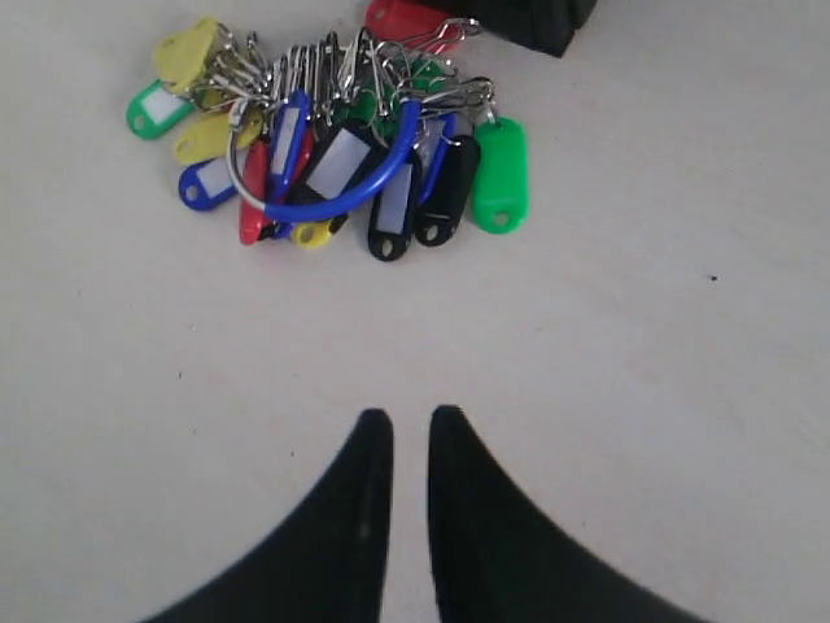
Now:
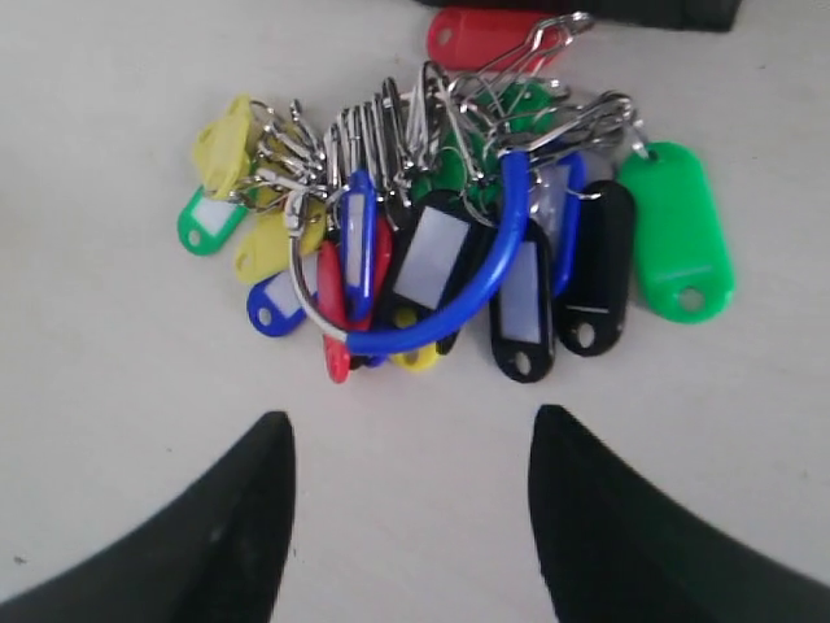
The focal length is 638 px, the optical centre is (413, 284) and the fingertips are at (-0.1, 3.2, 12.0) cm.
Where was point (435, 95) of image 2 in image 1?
[365, 52]
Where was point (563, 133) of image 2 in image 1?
[446, 96]
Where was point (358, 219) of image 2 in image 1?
[291, 125]
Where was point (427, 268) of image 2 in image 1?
[334, 170]
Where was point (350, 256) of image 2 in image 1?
[278, 152]
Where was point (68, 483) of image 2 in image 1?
out of view
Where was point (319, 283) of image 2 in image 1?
[248, 170]
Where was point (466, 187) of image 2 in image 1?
[374, 119]
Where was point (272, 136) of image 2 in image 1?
[230, 54]
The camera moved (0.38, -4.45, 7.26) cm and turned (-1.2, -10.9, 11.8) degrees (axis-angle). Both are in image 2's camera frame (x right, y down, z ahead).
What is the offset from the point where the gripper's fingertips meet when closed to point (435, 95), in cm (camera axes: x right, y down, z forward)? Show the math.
In image 1: (365, 52)
Lens distortion: small
Corrected for the turn = (365, 52) rotated by (1.2, 10.9, -11.8) degrees = (438, 40)
Shift in y = 40 - 95 = -55 px
Pixels from centre = 40 - 284 = -244 px
Depth = (focal length × move down - pixels from centre × move ahead) / shift = (638 × (-4.45) - (-244) × 7.26) / (-55) = (-2839.1 - (-1771.44)) / (-55) = -1067.66 / (-55) = 19.4 cm
Right of the camera = (x - centre x) × depth / focal length = (435 - 413) × 19.4 / 638 = 0.7 cm
Down from the camera = (y - centre y) × depth / focal length = (95 - 284) × 19.4 / 638 = -5.7 cm
From the fingertips = (right, down, depth) - fingertips = (0.7, -5.7, 19.4) - (-0.1, 3.2, 12.0) = (0.8, -8.9, 7.4) cm
Between the fingers? no
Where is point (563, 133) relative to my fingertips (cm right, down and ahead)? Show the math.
In image 1: (446, 96)
Lens distortion: small
Corrected for the turn = (446, 96) rotated by (1.2, 10.9, -11.8) degrees = (528, 61)
Shift in y = 61 - 133 = -72 px
Pixels from centre = 61 - 284 = -223 px
Depth = (focal length × move down - pixels from centre × move ahead) / shift = (638 × (-4.45) - (-223) × 7.26) / (-72) = (-2839.1 - (-1618.98)) / (-72) = -1220.12 / (-72) = 16.9 cm
Right of the camera = (x - centre x) × depth / focal length = (563 - 413) × 16.9 / 638 = 4.0 cm
Down from the camera = (y - centre y) × depth / focal length = (133 - 284) × 16.9 / 638 = -4.0 cm
From the fingertips = (right, down, depth) - fingertips = (4.0, -4.0, 16.9) - (-0.1, 3.2, 12.0) = (4.1, -7.2, 4.9) cm
Between the fingers? no
